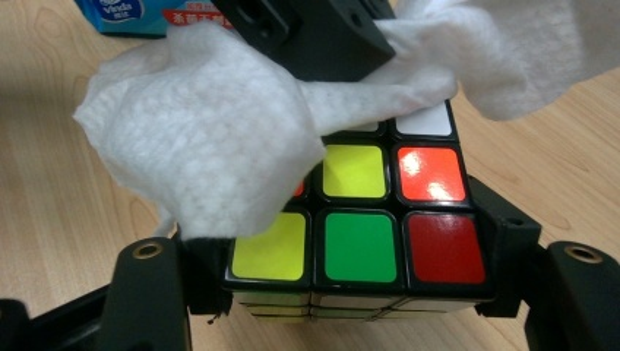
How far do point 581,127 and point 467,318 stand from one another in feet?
0.704

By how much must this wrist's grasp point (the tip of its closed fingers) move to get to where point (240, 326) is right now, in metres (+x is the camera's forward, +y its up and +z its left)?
(0.036, -0.062, 0.041)

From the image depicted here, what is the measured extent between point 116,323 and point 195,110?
0.039m

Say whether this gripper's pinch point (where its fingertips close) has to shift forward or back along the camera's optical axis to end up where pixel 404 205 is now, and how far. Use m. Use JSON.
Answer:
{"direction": "back", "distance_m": 0.038}

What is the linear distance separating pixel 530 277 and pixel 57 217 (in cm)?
20.5

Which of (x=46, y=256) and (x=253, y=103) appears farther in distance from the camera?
(x=46, y=256)

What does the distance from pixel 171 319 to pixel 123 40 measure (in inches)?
10.81

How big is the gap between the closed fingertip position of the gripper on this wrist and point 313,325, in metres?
0.076

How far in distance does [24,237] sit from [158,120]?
0.497ft

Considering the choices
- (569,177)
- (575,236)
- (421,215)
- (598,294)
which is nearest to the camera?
(598,294)

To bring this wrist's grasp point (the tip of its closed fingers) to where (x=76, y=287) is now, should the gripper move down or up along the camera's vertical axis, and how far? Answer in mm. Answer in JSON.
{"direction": "down", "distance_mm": 44}

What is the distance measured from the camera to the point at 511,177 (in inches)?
8.81

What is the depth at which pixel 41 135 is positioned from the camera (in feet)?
0.633

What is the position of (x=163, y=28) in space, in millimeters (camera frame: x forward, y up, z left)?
(246, 116, 114)

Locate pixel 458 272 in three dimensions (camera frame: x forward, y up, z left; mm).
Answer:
(67, -21, -32)

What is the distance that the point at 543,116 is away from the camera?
0.270 metres

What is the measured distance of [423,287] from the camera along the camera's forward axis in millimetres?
66

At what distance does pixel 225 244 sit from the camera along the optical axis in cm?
7.0

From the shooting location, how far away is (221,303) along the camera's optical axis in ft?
0.243

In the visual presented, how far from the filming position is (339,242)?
6.9 centimetres

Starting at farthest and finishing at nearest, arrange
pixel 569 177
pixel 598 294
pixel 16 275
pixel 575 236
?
pixel 569 177 > pixel 575 236 > pixel 16 275 > pixel 598 294

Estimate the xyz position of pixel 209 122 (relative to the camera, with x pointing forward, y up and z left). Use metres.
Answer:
(0.062, 0.011, 0.019)

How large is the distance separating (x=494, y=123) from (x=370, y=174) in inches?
8.99

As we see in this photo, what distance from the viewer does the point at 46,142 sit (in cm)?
19.0

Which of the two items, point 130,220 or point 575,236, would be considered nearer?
point 130,220

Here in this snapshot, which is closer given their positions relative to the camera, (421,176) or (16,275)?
(421,176)

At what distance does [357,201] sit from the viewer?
7.4 centimetres
